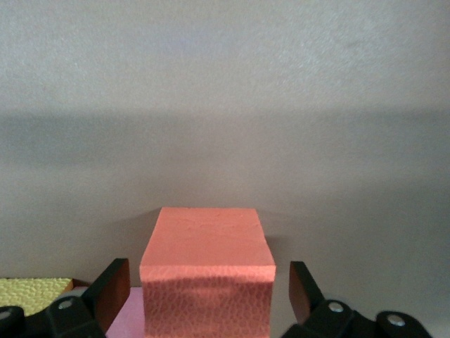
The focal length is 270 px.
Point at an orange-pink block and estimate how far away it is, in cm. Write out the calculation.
Pixel: (207, 269)
Edge pixels: (140, 272), (274, 272)
Span in the image = 274 - 140 = 134 px
Actual span: about 5.6 cm
Depth = focal length * actual span / span in the image = 270 * 5.6 / 134 = 11.3 cm
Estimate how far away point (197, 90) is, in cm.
15.2
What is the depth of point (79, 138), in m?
0.16
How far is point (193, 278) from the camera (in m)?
0.11
